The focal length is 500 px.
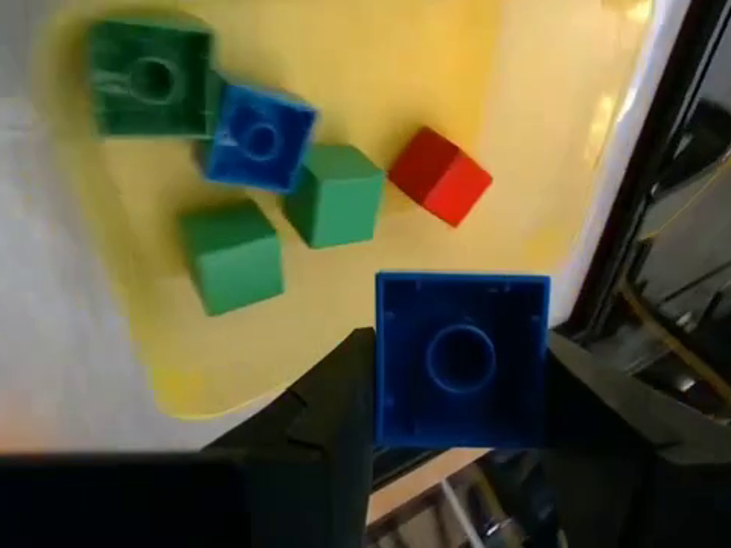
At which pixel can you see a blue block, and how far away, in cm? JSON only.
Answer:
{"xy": [460, 361], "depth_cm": 8.9}

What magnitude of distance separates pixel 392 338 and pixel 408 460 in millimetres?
354

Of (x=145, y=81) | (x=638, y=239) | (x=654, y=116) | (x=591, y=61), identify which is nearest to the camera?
(x=145, y=81)

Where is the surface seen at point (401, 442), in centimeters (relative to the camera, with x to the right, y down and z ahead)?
(0.7, 3.0, 8.8)

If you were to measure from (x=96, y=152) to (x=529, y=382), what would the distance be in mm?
158

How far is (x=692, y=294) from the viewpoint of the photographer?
141.16 inches

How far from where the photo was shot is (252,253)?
0.607 feet

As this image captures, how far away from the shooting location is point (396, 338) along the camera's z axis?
0.297 ft

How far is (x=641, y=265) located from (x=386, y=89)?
3.102 meters

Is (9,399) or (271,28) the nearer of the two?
(271,28)

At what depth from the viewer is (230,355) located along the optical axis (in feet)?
0.826

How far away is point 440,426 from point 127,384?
19.2 centimetres

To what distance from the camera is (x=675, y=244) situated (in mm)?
2912

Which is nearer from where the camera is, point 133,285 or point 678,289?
point 133,285

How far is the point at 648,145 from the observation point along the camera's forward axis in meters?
0.331

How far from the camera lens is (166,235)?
20.1cm

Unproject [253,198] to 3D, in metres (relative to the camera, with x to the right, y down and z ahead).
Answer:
(-0.046, -0.031, 0.208)

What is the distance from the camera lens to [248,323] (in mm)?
246
